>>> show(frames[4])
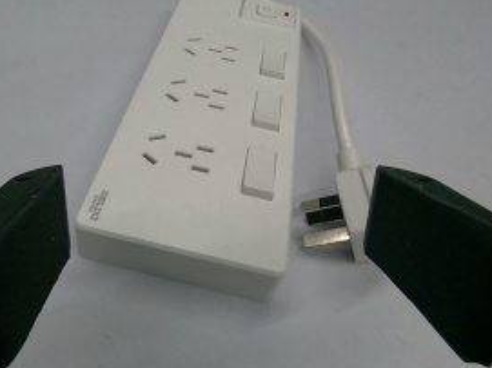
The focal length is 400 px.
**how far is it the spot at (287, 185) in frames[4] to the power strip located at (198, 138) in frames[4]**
About 1.9 inches apart.

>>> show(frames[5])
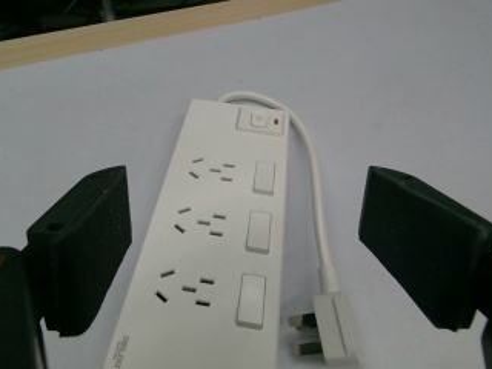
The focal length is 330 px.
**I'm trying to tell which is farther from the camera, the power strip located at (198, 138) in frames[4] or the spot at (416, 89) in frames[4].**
The spot at (416, 89) in frames[4], I'd say.

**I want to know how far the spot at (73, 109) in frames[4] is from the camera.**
8.5 inches.

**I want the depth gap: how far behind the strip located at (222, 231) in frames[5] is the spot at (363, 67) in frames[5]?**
It's 6.5 inches farther away.

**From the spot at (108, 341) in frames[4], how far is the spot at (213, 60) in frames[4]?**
Just about 6.3 inches.

